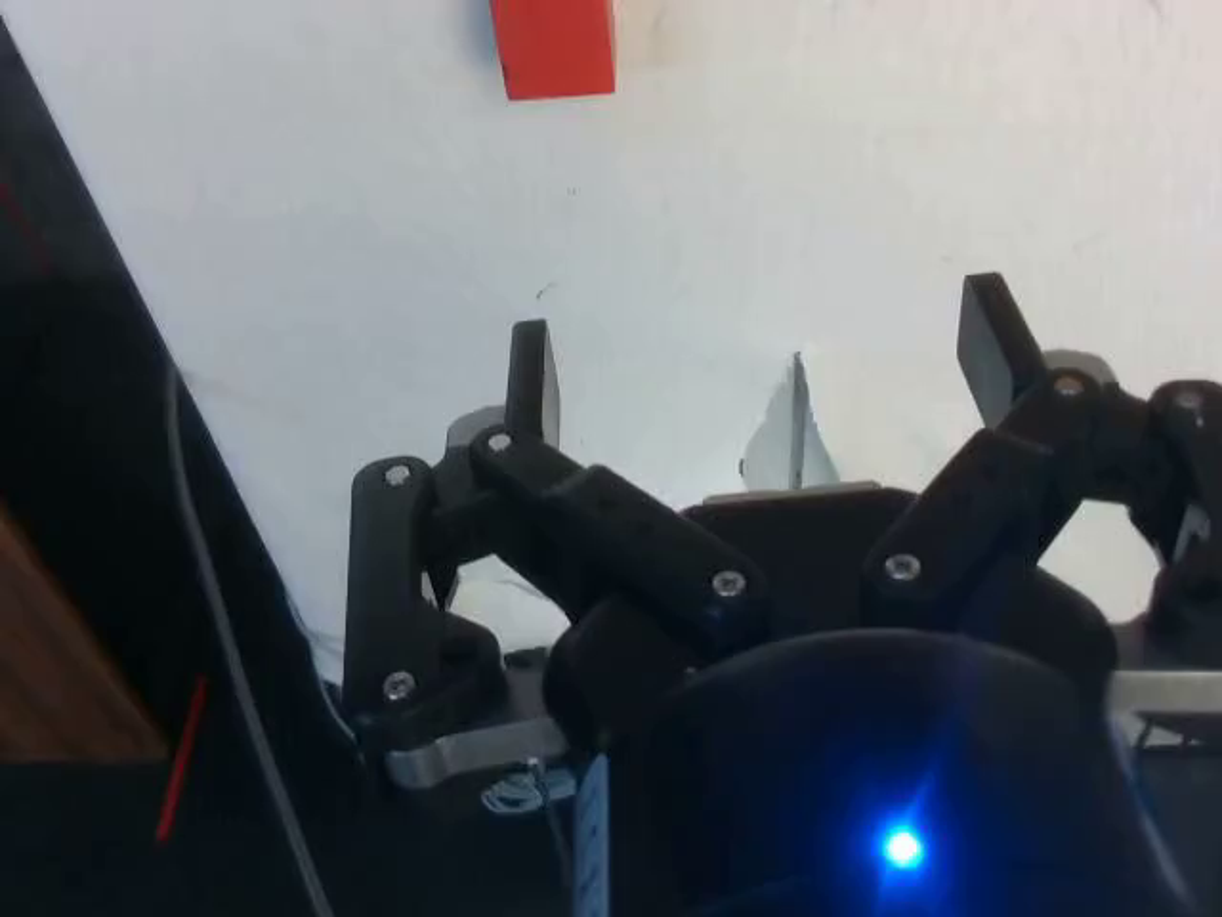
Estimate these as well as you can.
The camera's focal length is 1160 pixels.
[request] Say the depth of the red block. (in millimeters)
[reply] 506 mm
